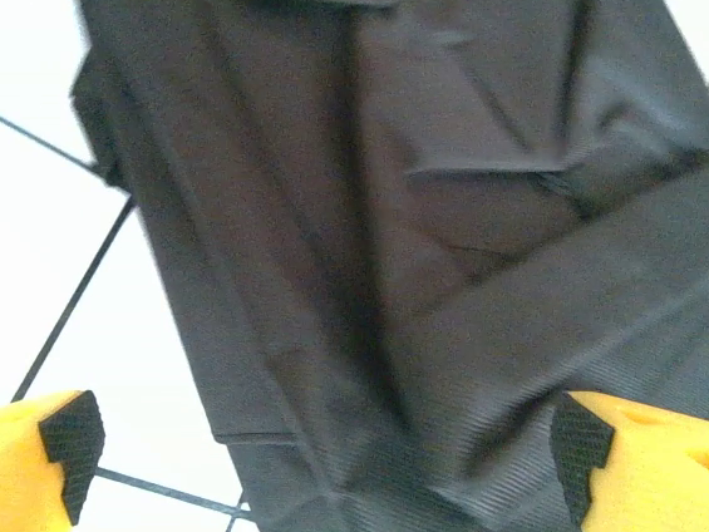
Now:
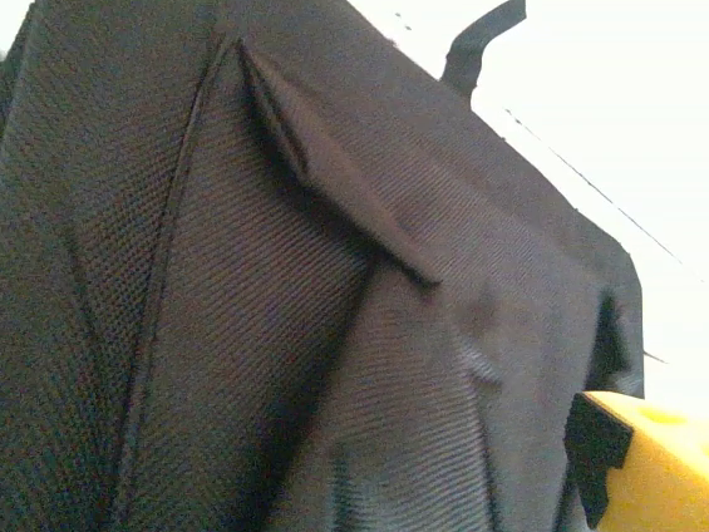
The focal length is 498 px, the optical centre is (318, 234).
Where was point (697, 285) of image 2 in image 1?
out of view
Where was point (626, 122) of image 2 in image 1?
out of view
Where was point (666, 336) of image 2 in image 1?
out of view
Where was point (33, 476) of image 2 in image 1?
on the gripper
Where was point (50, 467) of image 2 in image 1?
on the gripper
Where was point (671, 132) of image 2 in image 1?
out of view
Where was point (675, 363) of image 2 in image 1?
out of view
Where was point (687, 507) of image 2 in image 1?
on the gripper
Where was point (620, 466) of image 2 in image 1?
on the gripper
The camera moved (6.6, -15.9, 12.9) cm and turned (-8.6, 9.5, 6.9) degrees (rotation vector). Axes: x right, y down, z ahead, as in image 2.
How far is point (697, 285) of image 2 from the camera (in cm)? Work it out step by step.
Match in image 1: out of view, so can't triangulate
Depth by eye ≈ 51.2 cm
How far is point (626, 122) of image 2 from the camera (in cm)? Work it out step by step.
Match in image 1: out of view, so can't triangulate
Depth by eye ≈ 39.9 cm
